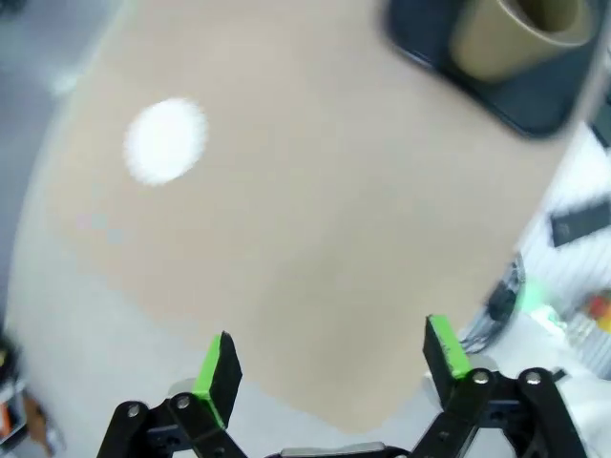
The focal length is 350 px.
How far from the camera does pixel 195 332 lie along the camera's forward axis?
41.0cm

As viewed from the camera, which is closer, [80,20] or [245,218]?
[245,218]

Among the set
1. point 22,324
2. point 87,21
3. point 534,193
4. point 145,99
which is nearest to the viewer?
point 534,193

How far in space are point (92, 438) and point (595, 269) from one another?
2536 mm

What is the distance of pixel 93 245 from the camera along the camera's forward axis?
416 mm

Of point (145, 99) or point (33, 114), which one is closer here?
point (145, 99)

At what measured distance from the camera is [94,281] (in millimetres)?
1399

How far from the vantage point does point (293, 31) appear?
0.347 metres

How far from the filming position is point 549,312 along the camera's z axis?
46.8 cm

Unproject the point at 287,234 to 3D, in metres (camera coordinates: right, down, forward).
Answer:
(-0.022, 0.003, 0.379)

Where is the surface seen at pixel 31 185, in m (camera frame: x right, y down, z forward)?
(-1.484, -0.247, 1.414)

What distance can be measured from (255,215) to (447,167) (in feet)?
0.715

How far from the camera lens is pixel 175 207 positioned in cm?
39.2

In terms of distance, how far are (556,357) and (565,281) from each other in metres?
0.170

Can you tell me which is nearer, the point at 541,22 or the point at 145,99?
the point at 541,22

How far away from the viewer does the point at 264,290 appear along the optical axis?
391 mm

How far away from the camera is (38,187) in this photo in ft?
4.613

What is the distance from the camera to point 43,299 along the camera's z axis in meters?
1.486

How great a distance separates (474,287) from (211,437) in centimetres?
36.1

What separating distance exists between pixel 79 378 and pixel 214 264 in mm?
1810

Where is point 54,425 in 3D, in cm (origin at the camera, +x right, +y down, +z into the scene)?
(-176.9, 135.4, 164.7)

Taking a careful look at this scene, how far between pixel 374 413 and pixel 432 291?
7.12 inches

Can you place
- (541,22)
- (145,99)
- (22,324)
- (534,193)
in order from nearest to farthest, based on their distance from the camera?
(541,22) → (534,193) → (145,99) → (22,324)
